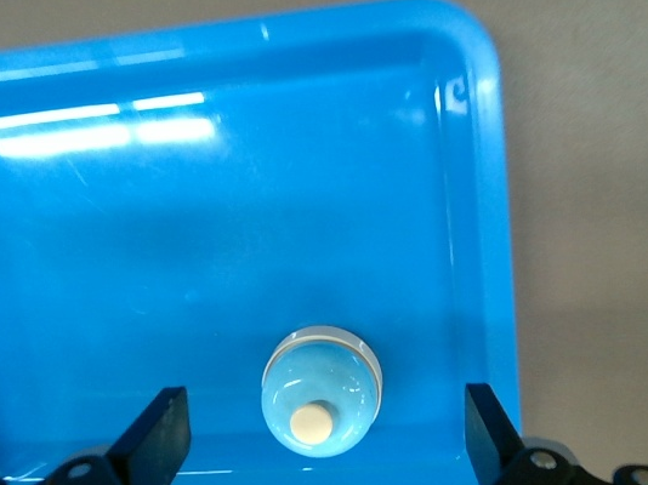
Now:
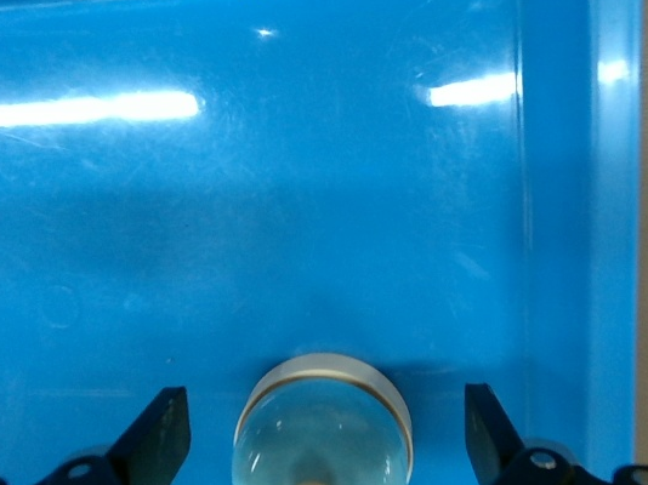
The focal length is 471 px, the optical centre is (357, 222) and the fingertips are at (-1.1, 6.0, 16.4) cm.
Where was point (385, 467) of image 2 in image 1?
[360, 399]
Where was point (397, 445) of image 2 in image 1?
[369, 385]
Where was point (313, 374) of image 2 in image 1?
[312, 338]
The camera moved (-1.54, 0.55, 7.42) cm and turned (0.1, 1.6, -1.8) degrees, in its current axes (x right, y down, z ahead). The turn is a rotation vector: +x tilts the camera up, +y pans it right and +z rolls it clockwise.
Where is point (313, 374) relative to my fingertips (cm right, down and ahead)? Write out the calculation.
Match in image 1: (312, 338)
Lens distortion: small
Without the rotation = (312, 338) rotated by (-0.1, -1.6, 1.8) degrees = (295, 338)
Parallax in y = 338 - 374 = -36 px
Pixels from centre = 338 - 222 = 116 px
Depth = (focal length * move down - pixels from centre * move ahead) / parallax = (471 * 0.55 - 116 * 7.42) / (-36) = (259.05 - 860.72) / (-36) = -601.67 / (-36) = 16.7 cm
Right of the camera = (x - centre x) * depth / focal length = (313 - 357) * 16.7 / 471 = -1.6 cm
Down from the camera = (y - centre y) * depth / focal length = (374 - 222) * 16.7 / 471 = 5.4 cm
From the fingertips = (right, down, depth) - fingertips = (-1.6, 5.4, 16.7) - (-1.1, 6.0, 16.4) = (-0.5, -0.6, 0.3) cm
Between the fingers? yes
